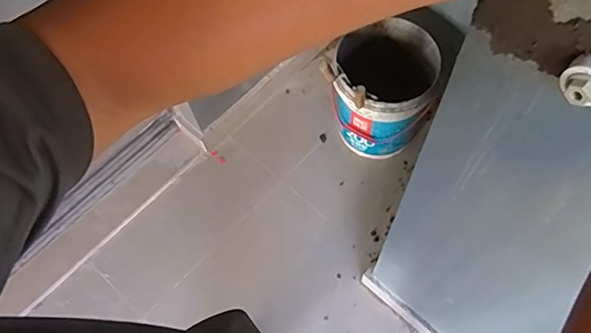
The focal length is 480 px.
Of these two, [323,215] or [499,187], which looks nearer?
[499,187]

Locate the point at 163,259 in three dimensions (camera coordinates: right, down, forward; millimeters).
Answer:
(-428, 304, 1592)

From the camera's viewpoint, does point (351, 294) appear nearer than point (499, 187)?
No

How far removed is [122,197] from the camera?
1.675 meters

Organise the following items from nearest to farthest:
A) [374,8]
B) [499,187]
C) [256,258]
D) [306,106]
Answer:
[374,8], [499,187], [256,258], [306,106]

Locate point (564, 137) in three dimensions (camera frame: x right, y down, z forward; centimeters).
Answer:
(26.4, -2.8, 45.9)

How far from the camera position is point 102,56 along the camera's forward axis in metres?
0.251

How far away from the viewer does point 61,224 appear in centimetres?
161.8

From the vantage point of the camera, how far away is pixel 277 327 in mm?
1419

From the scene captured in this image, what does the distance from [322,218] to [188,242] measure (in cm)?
45.3

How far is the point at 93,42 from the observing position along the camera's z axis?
252 mm

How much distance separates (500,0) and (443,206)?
0.405 meters

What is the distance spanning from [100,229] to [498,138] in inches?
55.95

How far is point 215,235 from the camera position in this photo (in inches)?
63.85

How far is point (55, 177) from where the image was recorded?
0.257 meters

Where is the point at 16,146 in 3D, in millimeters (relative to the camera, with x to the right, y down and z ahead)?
(-130, -9, 235)

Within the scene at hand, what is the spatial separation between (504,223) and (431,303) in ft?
1.940

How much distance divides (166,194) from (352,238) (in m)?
0.653

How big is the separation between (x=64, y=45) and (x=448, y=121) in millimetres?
429

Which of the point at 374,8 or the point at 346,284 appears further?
the point at 346,284

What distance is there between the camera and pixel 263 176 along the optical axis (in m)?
1.692

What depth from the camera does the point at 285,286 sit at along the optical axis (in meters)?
1.509

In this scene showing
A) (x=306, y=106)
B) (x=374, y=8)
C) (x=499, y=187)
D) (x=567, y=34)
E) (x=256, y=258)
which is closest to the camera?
(x=374, y=8)
